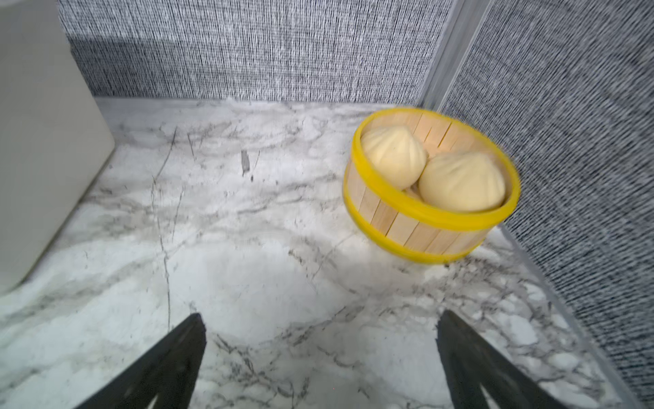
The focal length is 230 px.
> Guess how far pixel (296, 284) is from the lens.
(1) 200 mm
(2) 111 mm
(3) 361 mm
(1)
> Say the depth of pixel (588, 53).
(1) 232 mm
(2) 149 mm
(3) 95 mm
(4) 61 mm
(1)
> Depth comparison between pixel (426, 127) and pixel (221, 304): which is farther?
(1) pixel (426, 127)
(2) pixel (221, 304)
(1)
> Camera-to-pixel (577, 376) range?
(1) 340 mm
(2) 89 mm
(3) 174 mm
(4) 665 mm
(3)
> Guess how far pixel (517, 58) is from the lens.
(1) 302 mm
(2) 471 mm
(1)
